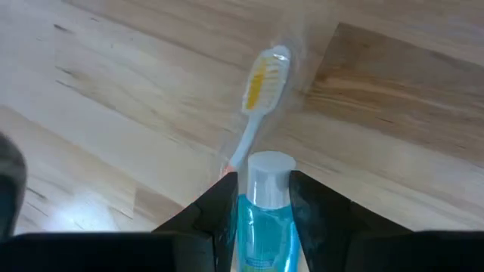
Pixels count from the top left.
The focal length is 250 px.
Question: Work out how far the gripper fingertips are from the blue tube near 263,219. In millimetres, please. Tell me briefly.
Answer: roughly 20 millimetres

